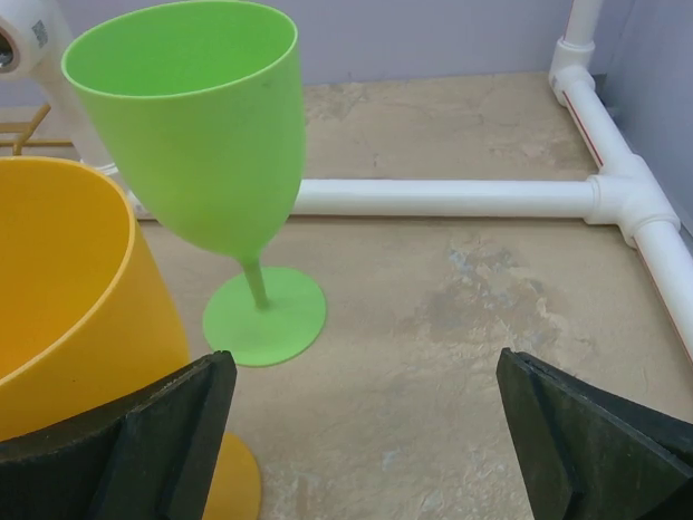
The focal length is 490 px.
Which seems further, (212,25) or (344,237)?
(344,237)

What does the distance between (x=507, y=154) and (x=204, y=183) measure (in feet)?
0.945

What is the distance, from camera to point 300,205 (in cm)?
34.3

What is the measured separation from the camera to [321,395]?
259mm

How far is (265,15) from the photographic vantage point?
0.197 meters

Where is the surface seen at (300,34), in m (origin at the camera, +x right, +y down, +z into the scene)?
(-0.042, -0.211, 0.455)

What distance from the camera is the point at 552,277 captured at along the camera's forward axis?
30.2 cm

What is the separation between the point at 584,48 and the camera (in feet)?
1.366

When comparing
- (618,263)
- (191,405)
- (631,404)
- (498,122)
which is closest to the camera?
(631,404)

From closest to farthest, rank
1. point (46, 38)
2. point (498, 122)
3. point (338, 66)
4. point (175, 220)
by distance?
point (175, 220) < point (46, 38) < point (498, 122) < point (338, 66)

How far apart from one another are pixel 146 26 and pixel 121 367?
15.4cm

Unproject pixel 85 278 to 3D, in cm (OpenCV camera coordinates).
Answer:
(-7.9, 0.6, 15.1)

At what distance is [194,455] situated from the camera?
116 mm

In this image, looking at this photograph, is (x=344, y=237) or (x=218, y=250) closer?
(x=218, y=250)

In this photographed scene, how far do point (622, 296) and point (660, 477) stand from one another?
25.7cm

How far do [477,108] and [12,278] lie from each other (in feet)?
1.300

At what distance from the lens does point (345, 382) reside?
26.3 cm

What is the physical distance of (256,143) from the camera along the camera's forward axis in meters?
0.175

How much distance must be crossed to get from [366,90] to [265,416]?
341 millimetres

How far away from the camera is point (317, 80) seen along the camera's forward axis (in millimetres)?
489

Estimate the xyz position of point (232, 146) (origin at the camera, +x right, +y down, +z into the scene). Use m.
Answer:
(-0.039, -0.039, 0.170)

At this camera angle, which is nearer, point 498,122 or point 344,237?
point 344,237
